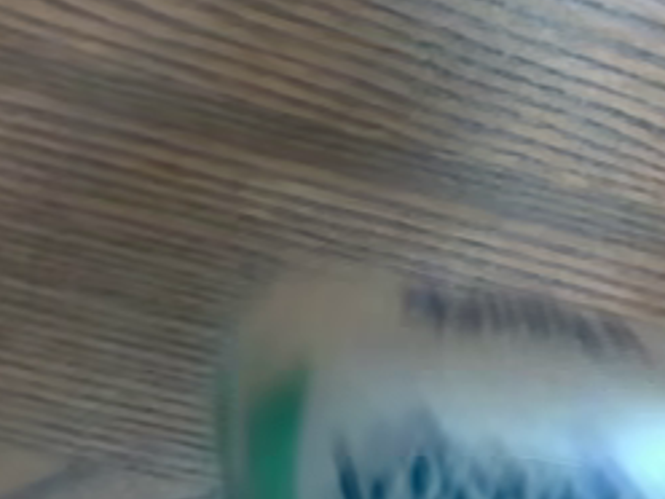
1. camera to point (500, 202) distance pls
About 19.1 cm.
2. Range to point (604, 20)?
About 18.1 cm.
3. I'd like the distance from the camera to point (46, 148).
About 19.3 cm.
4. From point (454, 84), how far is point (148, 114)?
About 6.4 cm.
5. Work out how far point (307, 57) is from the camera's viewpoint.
About 18.6 cm.
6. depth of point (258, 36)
About 18.5 cm.
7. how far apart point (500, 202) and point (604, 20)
About 4.3 cm.
